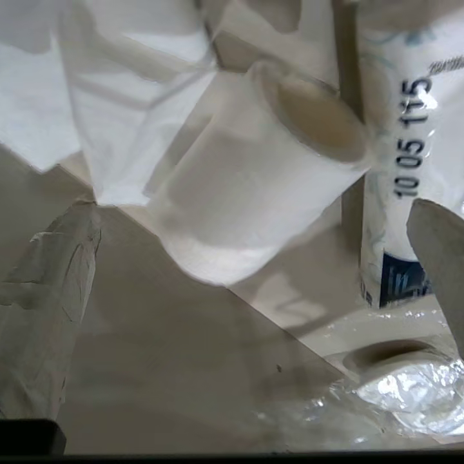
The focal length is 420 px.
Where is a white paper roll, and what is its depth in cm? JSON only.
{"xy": [275, 158], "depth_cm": 16.2}
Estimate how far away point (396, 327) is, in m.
0.388
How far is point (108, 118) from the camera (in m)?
0.171
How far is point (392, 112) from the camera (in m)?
0.160
